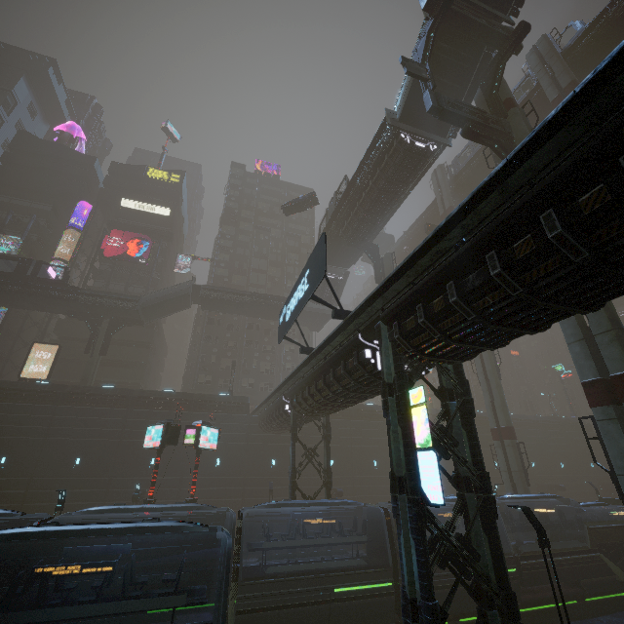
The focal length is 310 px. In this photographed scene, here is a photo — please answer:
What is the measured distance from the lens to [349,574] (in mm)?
15648

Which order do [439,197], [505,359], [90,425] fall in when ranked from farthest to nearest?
[505,359] → [439,197] → [90,425]

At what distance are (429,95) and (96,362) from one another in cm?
4016

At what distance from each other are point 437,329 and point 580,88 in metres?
5.79

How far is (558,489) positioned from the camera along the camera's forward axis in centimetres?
3903

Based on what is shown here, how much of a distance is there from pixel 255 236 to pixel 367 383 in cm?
4769

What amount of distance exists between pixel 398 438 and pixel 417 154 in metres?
21.4

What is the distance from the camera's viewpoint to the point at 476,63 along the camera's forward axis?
851 inches

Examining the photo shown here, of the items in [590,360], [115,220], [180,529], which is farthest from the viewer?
[115,220]

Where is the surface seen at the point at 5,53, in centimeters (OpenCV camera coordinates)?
(-6219, -5250, 6328)

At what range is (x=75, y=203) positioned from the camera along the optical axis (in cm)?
5216

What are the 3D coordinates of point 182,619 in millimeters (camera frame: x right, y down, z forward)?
(-5428, 12925, 13109)

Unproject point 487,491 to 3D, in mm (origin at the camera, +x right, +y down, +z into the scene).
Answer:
(5495, 5617, 9742)

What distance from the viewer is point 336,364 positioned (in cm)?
1525

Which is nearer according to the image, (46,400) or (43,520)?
(43,520)

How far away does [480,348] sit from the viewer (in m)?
9.45

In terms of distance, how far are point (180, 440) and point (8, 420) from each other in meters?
14.6

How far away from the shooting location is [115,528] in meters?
9.44

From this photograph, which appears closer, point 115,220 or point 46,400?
point 46,400

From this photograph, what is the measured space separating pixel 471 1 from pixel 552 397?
7433cm

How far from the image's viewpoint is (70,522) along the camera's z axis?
2614 cm

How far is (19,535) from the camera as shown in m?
8.74

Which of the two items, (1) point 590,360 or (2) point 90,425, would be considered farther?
(2) point 90,425
